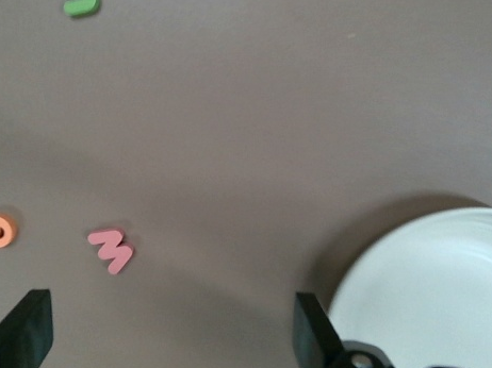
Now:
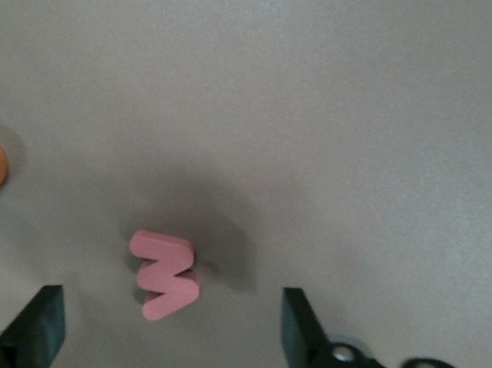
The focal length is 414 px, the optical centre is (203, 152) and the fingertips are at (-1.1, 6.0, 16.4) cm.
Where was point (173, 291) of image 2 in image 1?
[119, 255]
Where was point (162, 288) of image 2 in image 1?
[112, 255]
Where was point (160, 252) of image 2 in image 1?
[104, 238]
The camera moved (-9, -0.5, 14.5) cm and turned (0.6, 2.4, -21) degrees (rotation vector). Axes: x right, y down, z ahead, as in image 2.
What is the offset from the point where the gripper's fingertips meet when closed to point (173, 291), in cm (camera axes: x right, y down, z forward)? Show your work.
Same point in image 1: (119, 255)
Lens distortion: small
Without the rotation = (119, 255) rotated by (-0.6, -2.4, 21) degrees = (68, 220)
Parallax in x = 68 - 173 = -105 px
Pixels from centre = 68 - 203 = -135 px
Depth = (focal length * move right - pixels from centre * move ahead) / parallax = (414 * (-9) - (-135) * 14.5) / (-105) = (-3726 - (-1957.5)) / (-105) = -1768.5 / (-105) = 16.8 cm
Right of the camera = (x - centre x) * depth / focal length = (173 - 203) * 16.8 / 414 = -1.2 cm
Down from the camera = (y - centre y) * depth / focal length = (291 - 152) * 16.8 / 414 = 5.6 cm
From the fingertips = (right, down, depth) - fingertips = (-1.2, 5.6, 16.8) - (-1.1, 6.0, 16.4) = (-0.1, -0.4, 0.4) cm
Between the fingers? maybe
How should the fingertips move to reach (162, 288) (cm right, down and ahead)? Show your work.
Same point in image 1: (112, 255)
Lens distortion: small
Without the rotation = (112, 255) rotated by (-0.6, -2.4, 21) degrees = (62, 218)
Parallax in x = 62 - 162 = -100 px
Pixels from centre = 62 - 203 = -141 px
Depth = (focal length * move right - pixels from centre * move ahead) / parallax = (414 * (-9) - (-141) * 14.5) / (-100) = (-3726 - (-2044.5)) / (-100) = -1681.5 / (-100) = 16.8 cm
Right of the camera = (x - centre x) * depth / focal length = (162 - 203) * 16.8 / 414 = -1.7 cm
Down from the camera = (y - centre y) * depth / focal length = (288 - 152) * 16.8 / 414 = 5.5 cm
From the fingertips = (right, down, depth) - fingertips = (-1.7, 5.5, 16.8) - (-1.1, 6.0, 16.4) = (-0.6, -0.5, 0.4) cm
Between the fingers? maybe
